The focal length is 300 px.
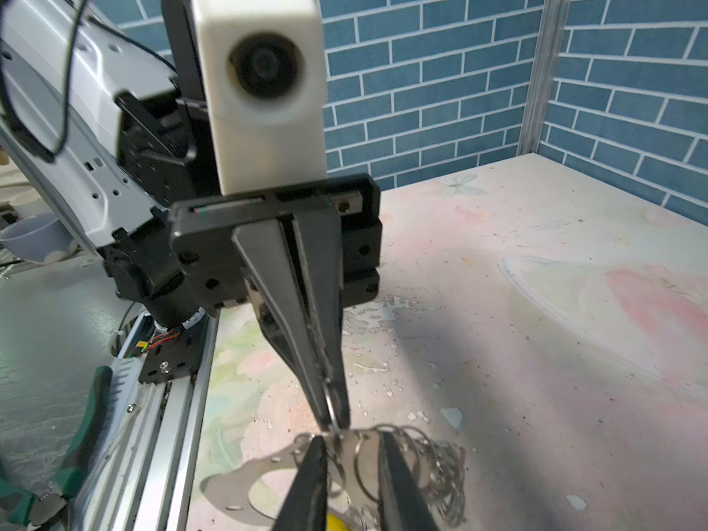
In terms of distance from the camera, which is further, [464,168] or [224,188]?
[464,168]

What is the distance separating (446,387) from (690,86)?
1.826 ft

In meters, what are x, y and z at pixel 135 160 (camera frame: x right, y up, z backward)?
(-0.140, 0.062, -0.190)

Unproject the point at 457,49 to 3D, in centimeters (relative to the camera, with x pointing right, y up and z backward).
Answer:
(20.7, 40.5, -62.2)

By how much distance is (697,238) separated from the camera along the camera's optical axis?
427 millimetres

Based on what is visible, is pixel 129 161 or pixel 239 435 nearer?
pixel 129 161

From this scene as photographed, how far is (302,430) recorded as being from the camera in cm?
29.1

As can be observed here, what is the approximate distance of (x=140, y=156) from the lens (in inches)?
7.36

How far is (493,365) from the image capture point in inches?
12.49

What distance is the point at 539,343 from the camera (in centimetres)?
33.1

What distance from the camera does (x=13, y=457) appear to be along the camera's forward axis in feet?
1.008

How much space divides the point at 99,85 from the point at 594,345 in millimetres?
470

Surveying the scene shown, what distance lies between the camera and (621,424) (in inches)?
10.22

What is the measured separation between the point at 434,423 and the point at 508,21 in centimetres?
72.0

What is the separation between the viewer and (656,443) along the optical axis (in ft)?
0.805

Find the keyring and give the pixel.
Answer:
(238, 487)

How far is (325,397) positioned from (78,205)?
336 millimetres

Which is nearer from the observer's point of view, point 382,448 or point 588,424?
point 382,448
